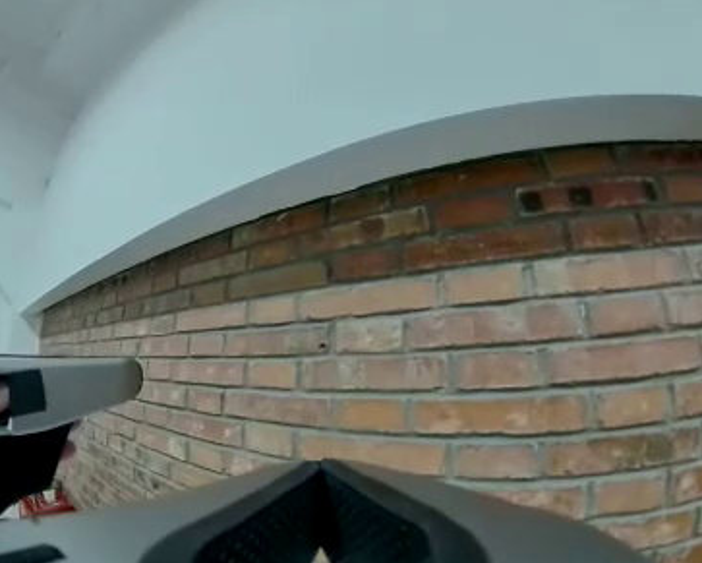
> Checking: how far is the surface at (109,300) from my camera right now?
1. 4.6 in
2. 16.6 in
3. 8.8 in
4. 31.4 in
4
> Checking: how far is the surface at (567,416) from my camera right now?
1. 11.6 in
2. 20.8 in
1
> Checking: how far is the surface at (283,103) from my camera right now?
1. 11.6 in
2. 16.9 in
2
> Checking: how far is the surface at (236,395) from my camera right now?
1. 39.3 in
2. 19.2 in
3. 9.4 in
2
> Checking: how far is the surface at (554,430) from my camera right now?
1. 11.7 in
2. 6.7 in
1
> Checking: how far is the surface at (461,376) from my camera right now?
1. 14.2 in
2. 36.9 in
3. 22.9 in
1
